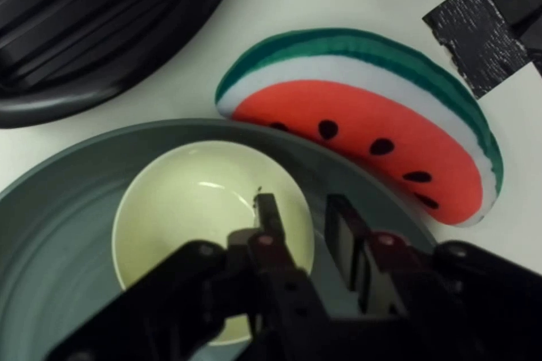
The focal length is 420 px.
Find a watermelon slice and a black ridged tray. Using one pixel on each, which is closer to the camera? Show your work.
Watermelon slice: at (333, 85), depth ≈ 16.4 cm
Black ridged tray: at (34, 36), depth ≈ 20.6 cm
Compare the depths: 16.4 < 20.6
Closer: watermelon slice
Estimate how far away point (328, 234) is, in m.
0.165
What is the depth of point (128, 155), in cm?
18.8
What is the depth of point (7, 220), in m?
0.192
